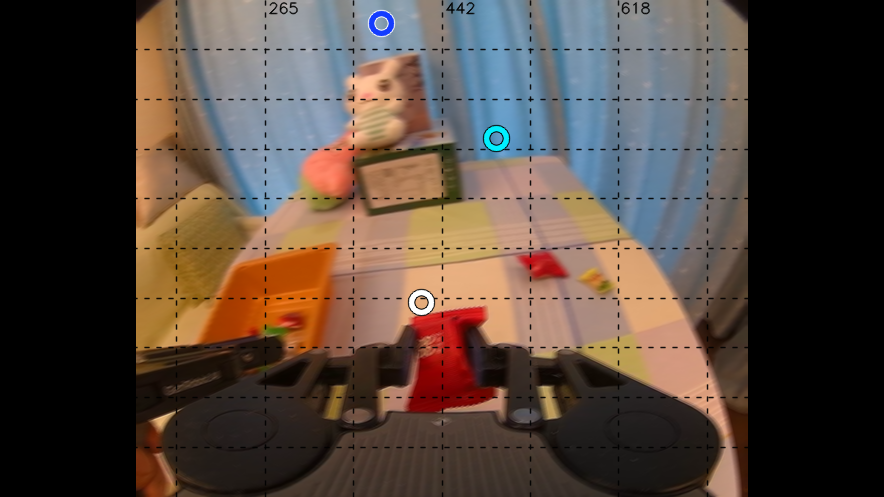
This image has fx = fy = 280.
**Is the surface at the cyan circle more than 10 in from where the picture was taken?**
Yep

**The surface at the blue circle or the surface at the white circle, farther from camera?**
The surface at the blue circle

